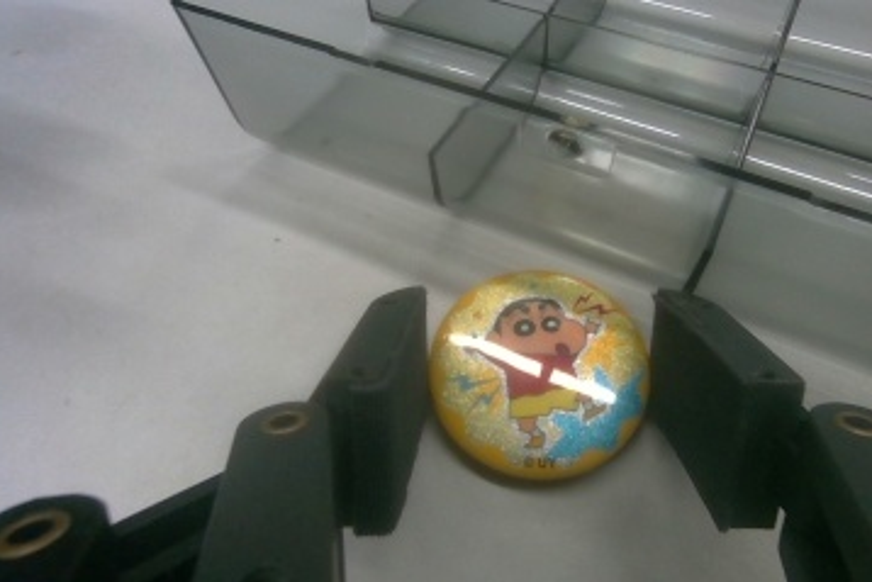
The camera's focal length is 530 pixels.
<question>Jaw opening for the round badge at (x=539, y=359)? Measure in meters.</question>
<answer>0.04 m or so.</answer>
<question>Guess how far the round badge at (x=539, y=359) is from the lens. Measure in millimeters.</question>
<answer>Close to 88 mm.</answer>
